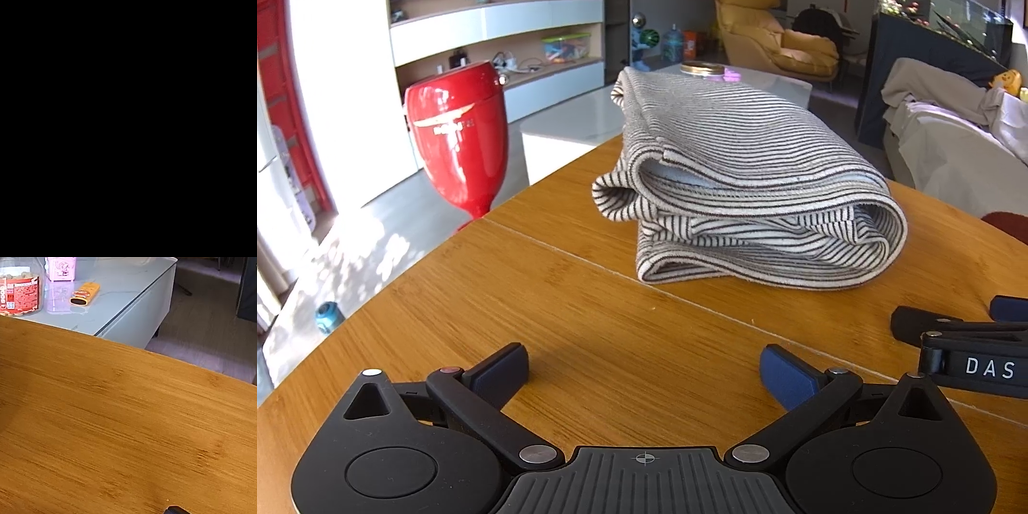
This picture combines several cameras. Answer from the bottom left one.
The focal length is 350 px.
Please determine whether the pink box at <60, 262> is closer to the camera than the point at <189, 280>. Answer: yep
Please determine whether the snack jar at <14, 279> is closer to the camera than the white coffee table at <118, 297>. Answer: yep
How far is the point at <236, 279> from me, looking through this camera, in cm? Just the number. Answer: 319.2
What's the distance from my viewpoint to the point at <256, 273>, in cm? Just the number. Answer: 199.0
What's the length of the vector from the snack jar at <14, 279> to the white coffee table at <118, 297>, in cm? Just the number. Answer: 27.8
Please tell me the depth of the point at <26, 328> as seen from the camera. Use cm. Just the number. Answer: 32.1
